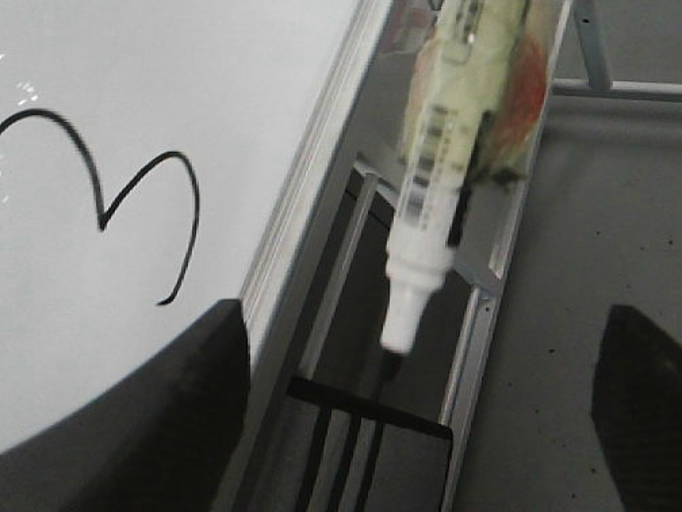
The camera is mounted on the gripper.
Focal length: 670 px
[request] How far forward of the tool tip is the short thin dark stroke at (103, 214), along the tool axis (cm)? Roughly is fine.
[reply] 15 centimeters
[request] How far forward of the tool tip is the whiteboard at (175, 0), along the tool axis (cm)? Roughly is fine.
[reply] 21 centimeters
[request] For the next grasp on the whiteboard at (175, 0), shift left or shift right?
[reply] left
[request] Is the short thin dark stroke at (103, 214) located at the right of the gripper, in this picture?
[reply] no
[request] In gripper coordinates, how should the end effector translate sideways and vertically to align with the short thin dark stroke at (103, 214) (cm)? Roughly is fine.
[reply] 13 centimeters to the left / 5 centimeters down
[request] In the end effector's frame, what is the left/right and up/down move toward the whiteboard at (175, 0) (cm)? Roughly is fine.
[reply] 11 centimeters to the left / 3 centimeters up
